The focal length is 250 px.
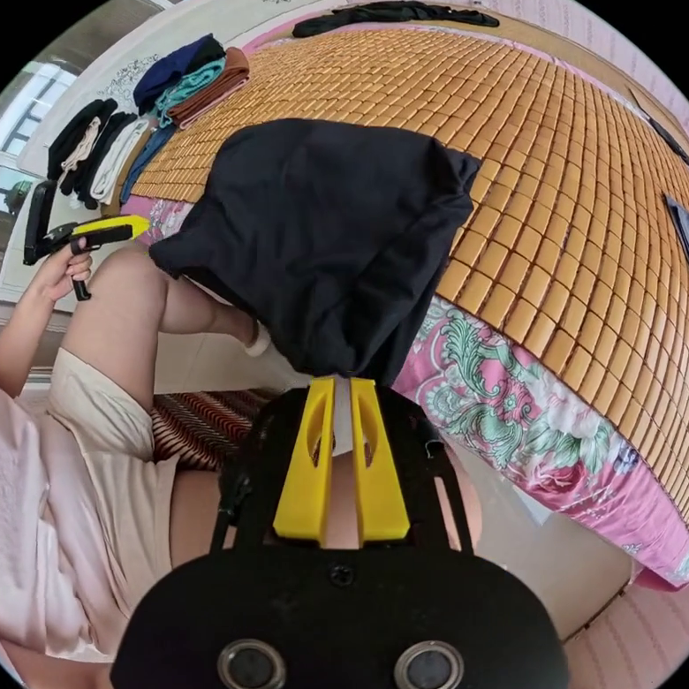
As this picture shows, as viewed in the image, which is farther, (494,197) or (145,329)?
(145,329)

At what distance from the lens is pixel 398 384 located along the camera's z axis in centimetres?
24.9

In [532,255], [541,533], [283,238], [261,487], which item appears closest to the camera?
[261,487]

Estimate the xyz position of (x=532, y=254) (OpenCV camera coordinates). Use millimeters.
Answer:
(191, -99, 205)

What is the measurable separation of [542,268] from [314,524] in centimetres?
28.6

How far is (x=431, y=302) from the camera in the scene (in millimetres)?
234

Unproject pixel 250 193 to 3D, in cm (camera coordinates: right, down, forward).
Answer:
(-13.4, -22.2, 31.3)

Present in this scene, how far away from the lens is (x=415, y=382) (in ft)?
0.776

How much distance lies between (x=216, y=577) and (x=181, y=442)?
1.269 feet

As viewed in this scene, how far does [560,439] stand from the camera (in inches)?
6.88

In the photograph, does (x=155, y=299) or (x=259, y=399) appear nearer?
(x=155, y=299)

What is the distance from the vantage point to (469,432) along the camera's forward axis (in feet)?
0.721

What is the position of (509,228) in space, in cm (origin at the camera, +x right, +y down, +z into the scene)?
(17.2, -12.9, 21.6)

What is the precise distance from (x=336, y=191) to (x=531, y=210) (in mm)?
228

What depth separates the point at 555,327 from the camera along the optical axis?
19.0cm

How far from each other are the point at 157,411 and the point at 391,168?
0.543m

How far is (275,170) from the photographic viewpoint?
30.8 cm

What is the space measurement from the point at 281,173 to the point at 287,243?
0.125 metres

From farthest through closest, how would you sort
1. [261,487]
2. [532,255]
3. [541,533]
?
[541,533] → [532,255] → [261,487]

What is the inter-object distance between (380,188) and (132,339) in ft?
1.471

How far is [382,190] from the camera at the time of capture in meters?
0.260

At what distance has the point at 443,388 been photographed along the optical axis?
0.225m

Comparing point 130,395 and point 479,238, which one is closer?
point 479,238
